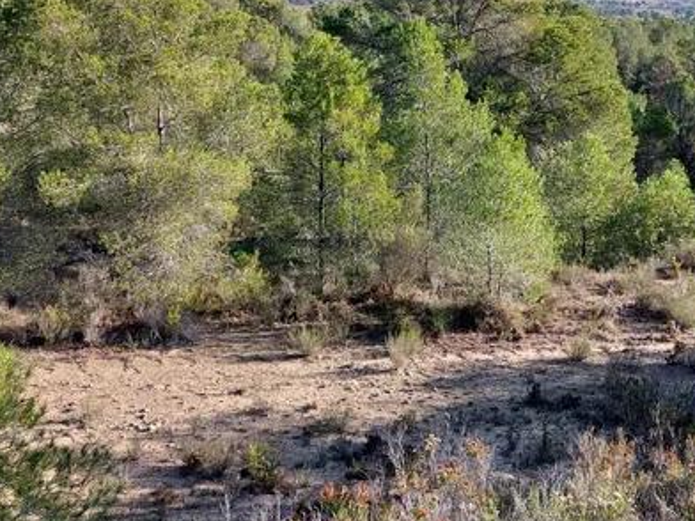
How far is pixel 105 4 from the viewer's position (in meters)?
13.6

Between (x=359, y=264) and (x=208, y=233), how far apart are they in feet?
8.56

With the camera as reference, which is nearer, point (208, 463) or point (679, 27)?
point (208, 463)

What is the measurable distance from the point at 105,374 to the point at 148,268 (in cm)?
207

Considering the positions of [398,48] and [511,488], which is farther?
[398,48]

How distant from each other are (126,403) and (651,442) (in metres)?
6.58

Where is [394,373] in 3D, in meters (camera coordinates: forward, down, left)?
(11.52, 1.59, -0.67)

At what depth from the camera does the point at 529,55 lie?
66.3 ft

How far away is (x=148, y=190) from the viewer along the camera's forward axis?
43.1 feet

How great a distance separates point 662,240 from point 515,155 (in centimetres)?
726

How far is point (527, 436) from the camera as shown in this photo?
915 centimetres

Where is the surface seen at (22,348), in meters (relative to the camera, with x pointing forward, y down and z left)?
(12.99, 1.35, 5.02)

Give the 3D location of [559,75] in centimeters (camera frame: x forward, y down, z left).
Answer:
(2025, -474, -542)

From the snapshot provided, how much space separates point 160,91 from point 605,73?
43.2 ft

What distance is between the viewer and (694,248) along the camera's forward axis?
16.7m

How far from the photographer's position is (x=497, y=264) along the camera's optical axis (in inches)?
513

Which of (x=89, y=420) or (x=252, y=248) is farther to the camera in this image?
(x=252, y=248)

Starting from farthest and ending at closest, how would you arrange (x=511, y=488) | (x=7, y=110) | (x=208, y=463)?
(x=7, y=110) > (x=208, y=463) > (x=511, y=488)

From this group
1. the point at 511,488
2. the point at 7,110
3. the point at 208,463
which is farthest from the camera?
the point at 7,110

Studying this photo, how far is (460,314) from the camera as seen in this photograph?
13.4 meters

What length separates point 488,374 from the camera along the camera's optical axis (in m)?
11.4

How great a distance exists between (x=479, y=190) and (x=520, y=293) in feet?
6.18

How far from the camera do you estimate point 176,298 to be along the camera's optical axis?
1352cm
